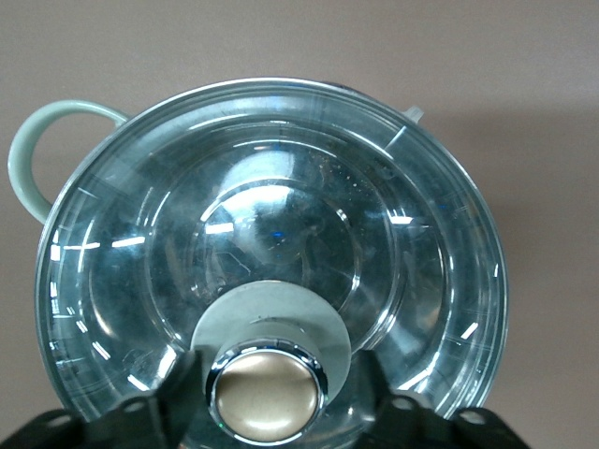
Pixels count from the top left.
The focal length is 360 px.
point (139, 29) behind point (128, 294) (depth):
0.07 metres
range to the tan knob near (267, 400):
0.13 metres
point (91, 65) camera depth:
0.28 metres
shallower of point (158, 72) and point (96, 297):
point (96, 297)
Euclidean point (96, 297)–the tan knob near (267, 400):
0.12 metres
